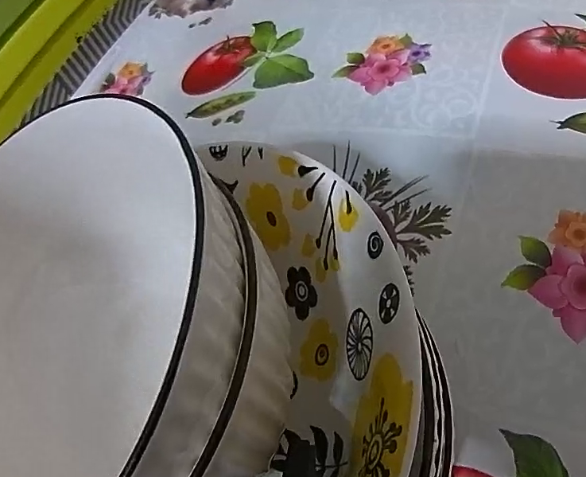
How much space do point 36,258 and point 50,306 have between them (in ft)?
0.051

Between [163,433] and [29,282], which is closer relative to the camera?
[163,433]

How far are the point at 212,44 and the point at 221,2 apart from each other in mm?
81

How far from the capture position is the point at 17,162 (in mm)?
129

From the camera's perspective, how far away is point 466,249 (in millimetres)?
196

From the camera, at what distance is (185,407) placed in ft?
0.257

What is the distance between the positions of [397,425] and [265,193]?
3.23 inches

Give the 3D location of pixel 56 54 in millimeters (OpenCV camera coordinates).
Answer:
(-258, -210, 467)

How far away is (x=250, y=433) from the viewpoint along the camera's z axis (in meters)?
0.095

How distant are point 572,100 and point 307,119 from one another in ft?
0.485

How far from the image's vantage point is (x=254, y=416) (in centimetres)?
9.7

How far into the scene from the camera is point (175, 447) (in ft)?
0.252

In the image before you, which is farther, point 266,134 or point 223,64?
point 223,64

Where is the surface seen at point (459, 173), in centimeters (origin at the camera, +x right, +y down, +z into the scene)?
(7.6, -3.2, 21.7)

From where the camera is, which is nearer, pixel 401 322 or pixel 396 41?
pixel 401 322

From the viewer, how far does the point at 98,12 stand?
503 mm

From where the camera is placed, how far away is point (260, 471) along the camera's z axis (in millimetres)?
99

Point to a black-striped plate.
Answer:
(437, 400)
